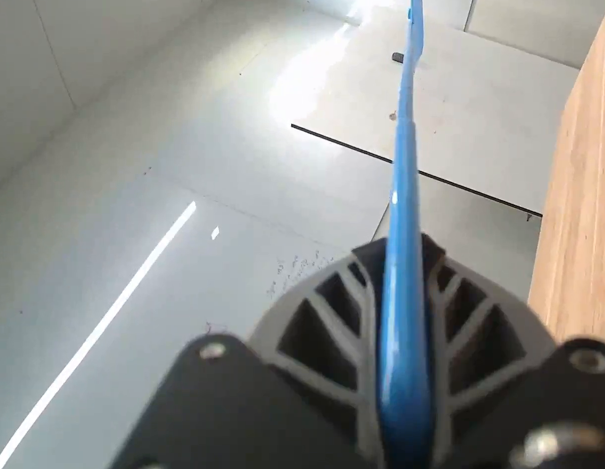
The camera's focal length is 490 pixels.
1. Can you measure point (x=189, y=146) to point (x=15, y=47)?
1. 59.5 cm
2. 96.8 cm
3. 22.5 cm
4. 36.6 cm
2
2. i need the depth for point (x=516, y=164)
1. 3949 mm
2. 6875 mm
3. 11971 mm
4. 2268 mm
4
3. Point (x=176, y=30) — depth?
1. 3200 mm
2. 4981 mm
1
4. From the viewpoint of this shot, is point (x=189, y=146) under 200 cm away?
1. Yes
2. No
2
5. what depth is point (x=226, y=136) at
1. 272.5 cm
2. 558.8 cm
1
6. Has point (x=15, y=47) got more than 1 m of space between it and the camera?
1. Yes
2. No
1
